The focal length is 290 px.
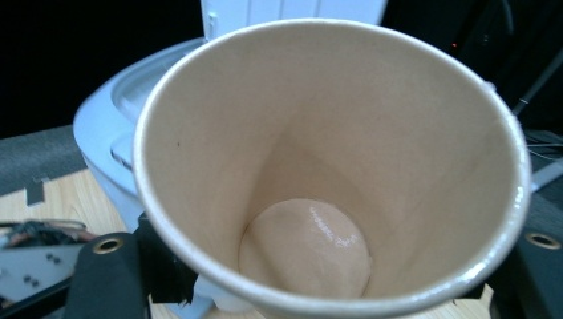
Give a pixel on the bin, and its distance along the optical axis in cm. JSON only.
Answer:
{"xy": [113, 120], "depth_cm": 20.3}

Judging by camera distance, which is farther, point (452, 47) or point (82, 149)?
point (452, 47)

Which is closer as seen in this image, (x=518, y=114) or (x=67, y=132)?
(x=67, y=132)

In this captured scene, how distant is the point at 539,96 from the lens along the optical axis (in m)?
1.624

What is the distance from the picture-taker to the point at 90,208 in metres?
0.434

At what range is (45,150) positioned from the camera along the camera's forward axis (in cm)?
139.8

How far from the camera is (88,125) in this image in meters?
0.201

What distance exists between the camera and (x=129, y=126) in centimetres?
19.8

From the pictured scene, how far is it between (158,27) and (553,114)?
217.0 cm

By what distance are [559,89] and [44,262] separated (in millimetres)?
2198

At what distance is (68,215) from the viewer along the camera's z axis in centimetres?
42.2

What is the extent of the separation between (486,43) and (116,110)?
179.9 cm

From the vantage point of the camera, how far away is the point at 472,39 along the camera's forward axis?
1352 mm

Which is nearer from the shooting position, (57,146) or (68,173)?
(68,173)

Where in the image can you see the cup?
(332, 165)

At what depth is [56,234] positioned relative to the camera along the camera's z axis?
276mm

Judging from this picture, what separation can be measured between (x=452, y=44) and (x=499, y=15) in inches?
10.04

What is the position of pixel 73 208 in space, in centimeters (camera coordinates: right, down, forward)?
(-31.3, 7.4, 43.2)

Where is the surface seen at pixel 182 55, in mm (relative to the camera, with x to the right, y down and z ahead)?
(-98, -104, 286)
